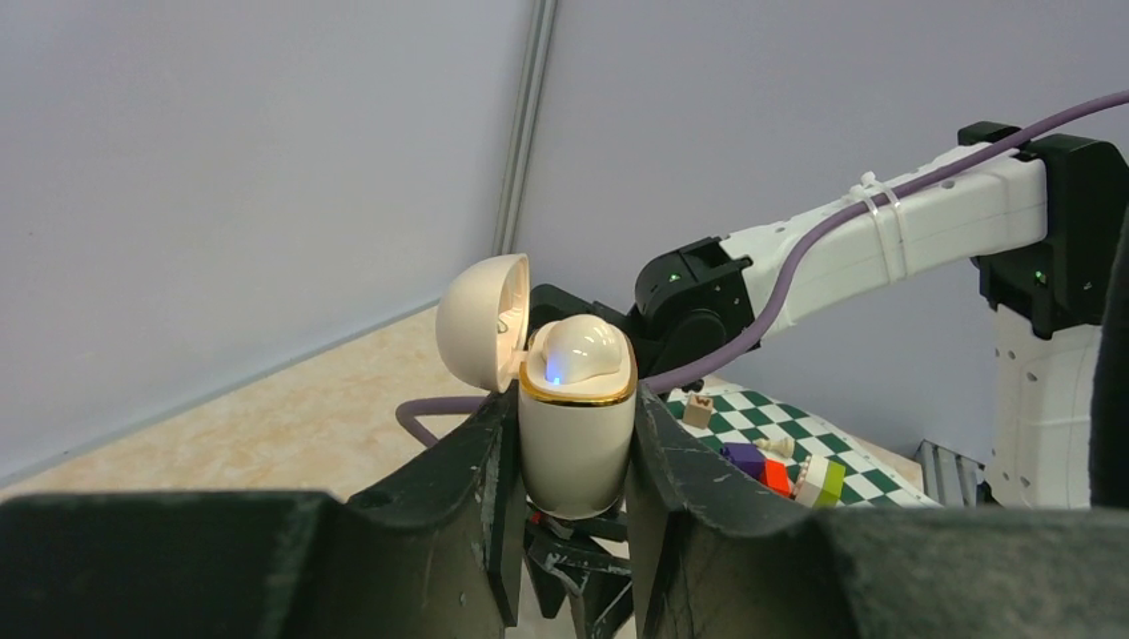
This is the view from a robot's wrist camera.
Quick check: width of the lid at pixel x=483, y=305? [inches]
Somewhere near 0.8 in.

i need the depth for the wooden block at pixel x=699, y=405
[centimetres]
Estimated at 72.4 cm.

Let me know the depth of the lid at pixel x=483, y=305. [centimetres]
Maybe 11.5 cm.

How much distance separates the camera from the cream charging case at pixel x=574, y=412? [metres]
It's 0.099 m away.

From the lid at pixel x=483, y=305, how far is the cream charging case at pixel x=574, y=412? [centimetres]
I get 3.0 cm.

